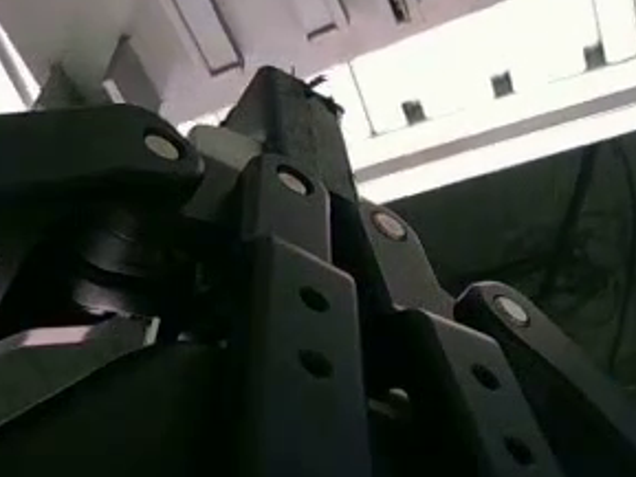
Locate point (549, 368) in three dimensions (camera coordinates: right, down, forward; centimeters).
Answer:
(2.9, 1.6, 11.5)

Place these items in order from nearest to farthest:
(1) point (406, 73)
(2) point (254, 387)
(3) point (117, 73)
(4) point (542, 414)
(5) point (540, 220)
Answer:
(2) point (254, 387) → (4) point (542, 414) → (3) point (117, 73) → (1) point (406, 73) → (5) point (540, 220)

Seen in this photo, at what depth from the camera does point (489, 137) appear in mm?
405

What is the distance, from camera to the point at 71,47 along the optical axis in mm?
359

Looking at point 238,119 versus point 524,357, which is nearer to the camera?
point 524,357

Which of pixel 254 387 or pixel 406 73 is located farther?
pixel 406 73

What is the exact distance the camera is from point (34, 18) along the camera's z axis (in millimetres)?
350

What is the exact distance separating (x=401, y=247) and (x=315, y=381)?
0.048m

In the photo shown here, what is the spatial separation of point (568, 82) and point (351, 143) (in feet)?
0.323

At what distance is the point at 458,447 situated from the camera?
8.8cm

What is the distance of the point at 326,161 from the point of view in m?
0.141

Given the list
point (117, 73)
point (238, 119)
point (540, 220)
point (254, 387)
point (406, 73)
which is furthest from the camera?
point (540, 220)

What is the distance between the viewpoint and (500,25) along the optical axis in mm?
372

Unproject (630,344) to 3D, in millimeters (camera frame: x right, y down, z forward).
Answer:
(546, 183, 1616)

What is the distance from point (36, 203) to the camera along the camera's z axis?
94 mm

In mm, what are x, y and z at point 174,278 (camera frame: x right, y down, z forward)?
(-18, 5, 111)

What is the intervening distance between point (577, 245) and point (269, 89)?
1.392 m

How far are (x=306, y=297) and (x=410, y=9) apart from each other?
266 mm

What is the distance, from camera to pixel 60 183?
95mm

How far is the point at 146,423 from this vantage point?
7.8cm
